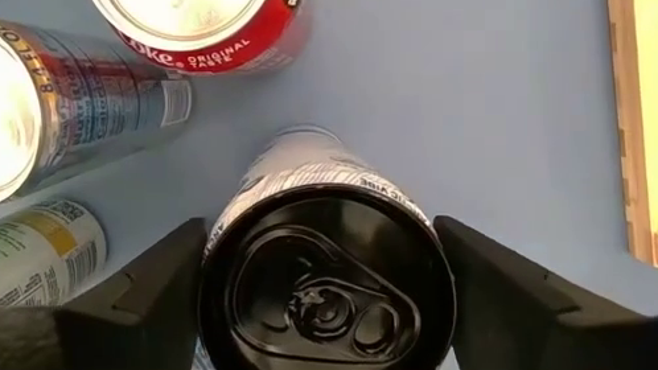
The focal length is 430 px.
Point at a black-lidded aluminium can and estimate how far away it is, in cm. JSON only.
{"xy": [328, 301], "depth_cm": 8.7}
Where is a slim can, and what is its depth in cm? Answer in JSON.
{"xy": [23, 262], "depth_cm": 19.0}
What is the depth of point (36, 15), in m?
0.232
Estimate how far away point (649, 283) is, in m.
0.219
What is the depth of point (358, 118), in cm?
22.3
